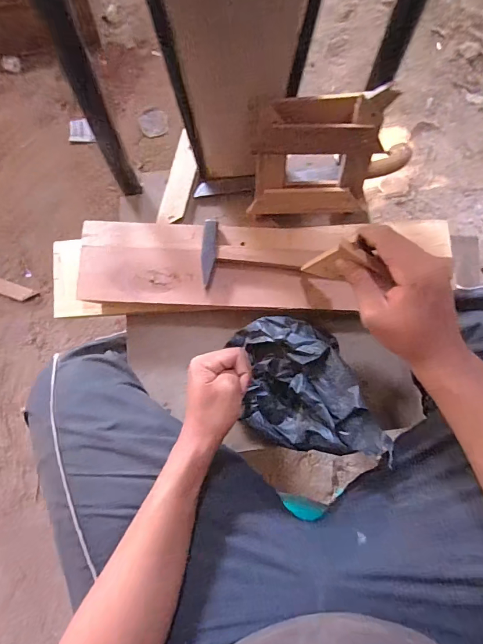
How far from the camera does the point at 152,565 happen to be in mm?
359

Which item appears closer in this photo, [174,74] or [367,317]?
[367,317]

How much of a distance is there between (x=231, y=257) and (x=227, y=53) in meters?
0.23

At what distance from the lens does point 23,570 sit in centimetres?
86.5

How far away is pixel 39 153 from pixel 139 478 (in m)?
0.95

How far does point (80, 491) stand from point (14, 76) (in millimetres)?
1111

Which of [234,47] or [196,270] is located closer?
[234,47]

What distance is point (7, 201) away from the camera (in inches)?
39.33

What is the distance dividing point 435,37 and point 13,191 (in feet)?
4.32

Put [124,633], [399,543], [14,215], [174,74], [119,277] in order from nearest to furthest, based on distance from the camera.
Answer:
[124,633]
[399,543]
[174,74]
[119,277]
[14,215]

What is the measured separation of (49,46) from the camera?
1.04m

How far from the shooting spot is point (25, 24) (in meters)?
1.00

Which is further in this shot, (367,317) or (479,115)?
(479,115)

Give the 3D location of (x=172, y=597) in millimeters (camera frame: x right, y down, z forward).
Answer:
(-66, 264, 375)

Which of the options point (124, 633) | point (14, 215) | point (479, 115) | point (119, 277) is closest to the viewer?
point (124, 633)

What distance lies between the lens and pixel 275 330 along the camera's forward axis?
505 millimetres

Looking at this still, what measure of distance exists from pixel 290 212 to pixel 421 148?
76.8cm

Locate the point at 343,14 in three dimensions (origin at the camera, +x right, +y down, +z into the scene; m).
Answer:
(0.303, -0.911, 1.156)

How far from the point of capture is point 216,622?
1.233ft

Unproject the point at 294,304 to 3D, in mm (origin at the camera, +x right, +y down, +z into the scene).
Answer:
(72, -24, 528)

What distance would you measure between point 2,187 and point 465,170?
126.6 centimetres

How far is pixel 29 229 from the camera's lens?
3.253ft

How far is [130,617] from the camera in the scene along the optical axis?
0.34m
